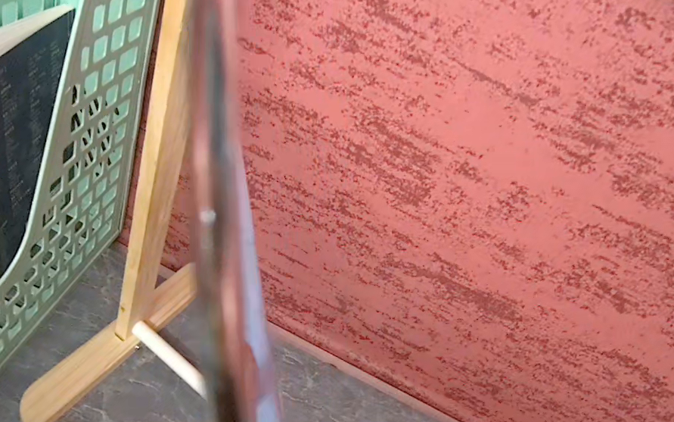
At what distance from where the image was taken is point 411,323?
1.611 ft

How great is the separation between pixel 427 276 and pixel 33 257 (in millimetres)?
321

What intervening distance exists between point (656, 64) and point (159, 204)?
0.314 m

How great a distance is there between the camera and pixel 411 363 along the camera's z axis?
51.7cm

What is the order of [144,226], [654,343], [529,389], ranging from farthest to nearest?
[529,389] → [654,343] → [144,226]

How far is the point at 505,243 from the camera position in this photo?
0.427 meters

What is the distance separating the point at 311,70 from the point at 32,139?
220mm

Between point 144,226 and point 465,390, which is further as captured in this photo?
point 465,390

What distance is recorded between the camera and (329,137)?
0.411 m

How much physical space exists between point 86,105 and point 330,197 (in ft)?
0.658

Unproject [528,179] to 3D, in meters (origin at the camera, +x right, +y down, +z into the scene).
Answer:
(0.134, -0.018, 0.396)

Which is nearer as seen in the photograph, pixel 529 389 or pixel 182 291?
pixel 182 291

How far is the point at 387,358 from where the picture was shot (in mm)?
521

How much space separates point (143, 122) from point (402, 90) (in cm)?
22.0

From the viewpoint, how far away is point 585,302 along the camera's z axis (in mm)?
438

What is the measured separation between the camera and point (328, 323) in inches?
20.25

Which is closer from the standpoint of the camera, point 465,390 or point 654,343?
point 654,343

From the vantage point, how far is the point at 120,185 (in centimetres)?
45.0

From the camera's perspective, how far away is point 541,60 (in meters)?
0.355

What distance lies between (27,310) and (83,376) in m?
0.067

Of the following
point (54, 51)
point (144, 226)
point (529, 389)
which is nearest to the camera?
point (144, 226)

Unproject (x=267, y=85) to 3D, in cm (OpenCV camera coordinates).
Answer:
(-5.6, -8.6, 40.1)

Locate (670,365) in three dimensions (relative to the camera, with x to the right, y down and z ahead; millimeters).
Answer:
(274, 124, 452)
